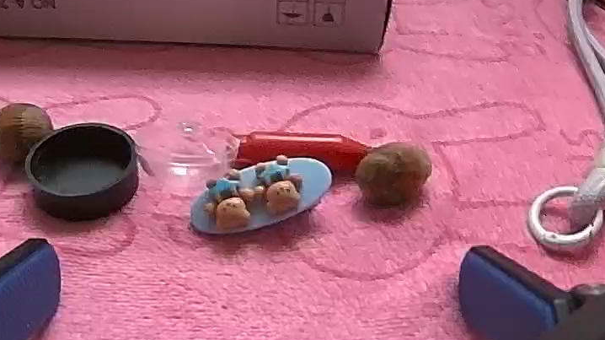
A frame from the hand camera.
What's the grasp width for the walnut (meters)?

Looks like 0.023 meters.

